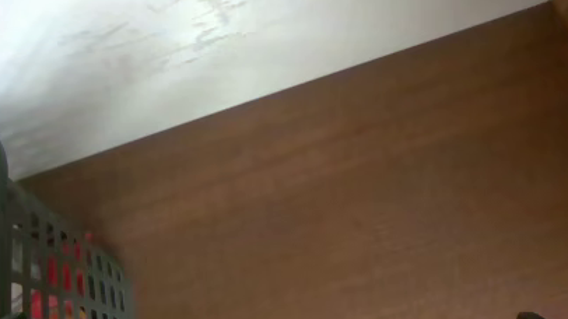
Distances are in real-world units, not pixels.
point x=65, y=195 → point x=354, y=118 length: 42.4 centimetres
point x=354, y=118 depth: 60.6 centimetres
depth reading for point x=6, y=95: 52.6 centimetres
